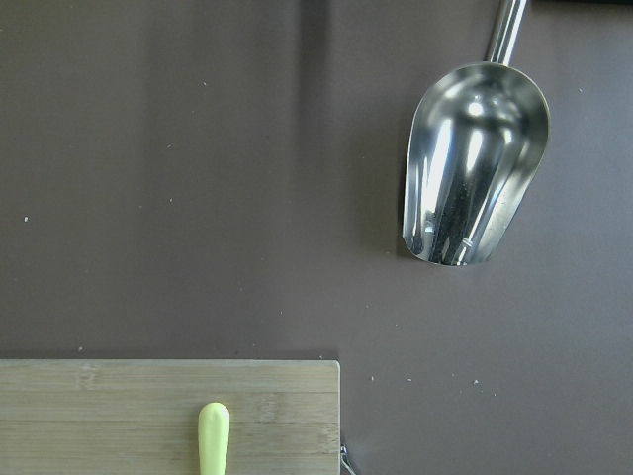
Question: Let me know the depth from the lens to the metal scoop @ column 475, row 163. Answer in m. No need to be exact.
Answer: 0.34 m

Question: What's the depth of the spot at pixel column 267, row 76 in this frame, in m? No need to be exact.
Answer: 0.36 m

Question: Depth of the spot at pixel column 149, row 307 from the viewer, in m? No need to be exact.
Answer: 0.36 m

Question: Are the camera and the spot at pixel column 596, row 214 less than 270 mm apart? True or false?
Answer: false

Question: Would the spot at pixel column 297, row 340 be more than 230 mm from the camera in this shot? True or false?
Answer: true

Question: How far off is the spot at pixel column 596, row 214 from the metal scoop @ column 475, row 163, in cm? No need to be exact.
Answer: 11 cm

